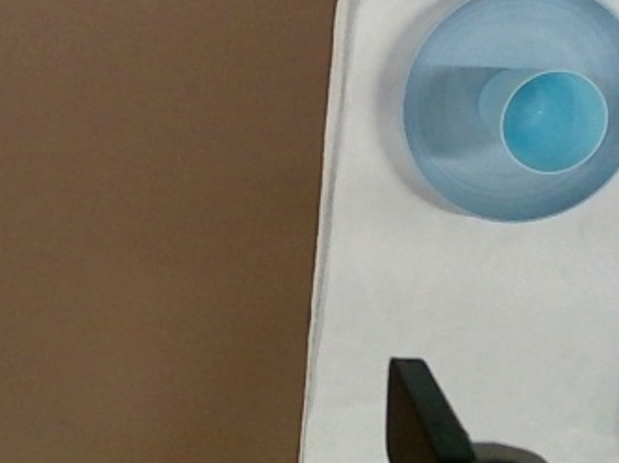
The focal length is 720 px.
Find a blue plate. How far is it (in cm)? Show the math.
Pixel: (521, 23)
Opposite edges: (435, 189), (611, 13)
Size in the image = √((611 - 435)² + (189 - 13)²) = 249 px
Real size ≈ 19.8 cm
Depth = focal length × real size / size in the image = 720 × 19.8 / 249 = 57.3 cm
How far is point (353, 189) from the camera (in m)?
0.613
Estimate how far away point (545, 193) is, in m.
0.597
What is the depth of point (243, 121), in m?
0.604
